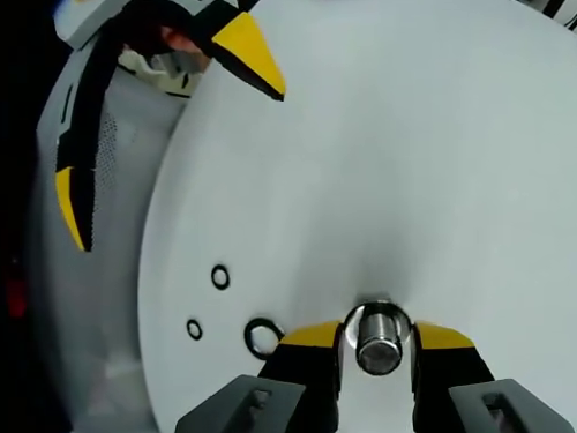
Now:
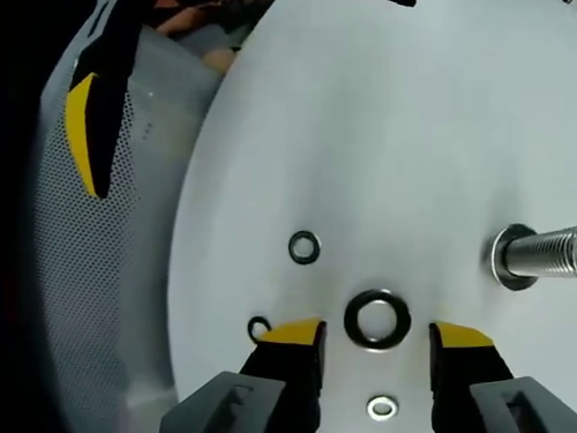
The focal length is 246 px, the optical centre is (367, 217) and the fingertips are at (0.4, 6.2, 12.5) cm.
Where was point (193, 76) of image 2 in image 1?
[155, 110]
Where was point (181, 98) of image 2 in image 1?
[146, 127]
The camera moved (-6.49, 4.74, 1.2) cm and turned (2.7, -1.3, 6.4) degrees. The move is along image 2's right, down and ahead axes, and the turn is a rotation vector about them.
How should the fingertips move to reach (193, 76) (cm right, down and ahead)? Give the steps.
Same point in image 1: (155, 110)
Lens distortion: too large to triangulate
Estimated depth ≈ 14.4 cm
Right of the camera ≈ -14.9 cm
Down from the camera ≈ -12.1 cm
Offset = (right, down, depth) - fingertips = (-14.9, -12.1, 14.4) - (0.4, 6.2, 12.5) = (-15.3, -18.3, 1.9) cm
Between the fingers? no
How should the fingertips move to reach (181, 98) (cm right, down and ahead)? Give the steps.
Same point in image 1: (146, 127)
Lens distortion: too large to triangulate
Estimated depth ≈ 14.1 cm
Right of the camera ≈ -15.4 cm
Down from the camera ≈ -9.8 cm
Offset = (right, down, depth) - fingertips = (-15.4, -9.8, 14.1) - (0.4, 6.2, 12.5) = (-15.8, -16.0, 1.6) cm
Between the fingers? no
